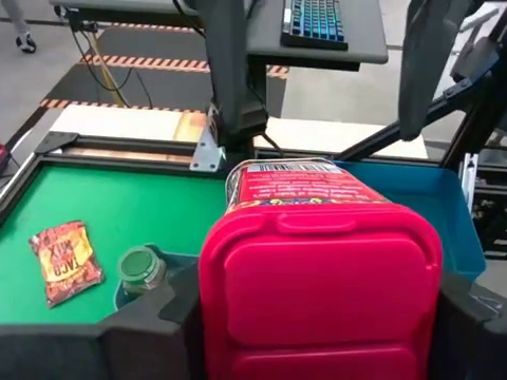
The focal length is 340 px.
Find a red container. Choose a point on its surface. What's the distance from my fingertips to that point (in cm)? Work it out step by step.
Where the fingertips would meet: at (308, 253), depth ≈ 11.0 cm
Red container: at (318, 277), depth ≈ 6.1 cm
Ahead = object depth − fingertip depth = 6.1 − 11.0 = -4.9 cm
Right of the fingertips ≈ -0.3 cm
Down from the fingertips ≈ -0.4 cm
Total distance = √(ahead² + right² + down²) = √((-4.9)² + (-0.3)² + (-0.4)²) = 4.9 cm
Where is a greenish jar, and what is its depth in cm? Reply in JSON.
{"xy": [142, 269], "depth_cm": 38.6}
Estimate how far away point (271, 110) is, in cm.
212.2
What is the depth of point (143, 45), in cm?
256.4
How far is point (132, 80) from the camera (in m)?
2.273
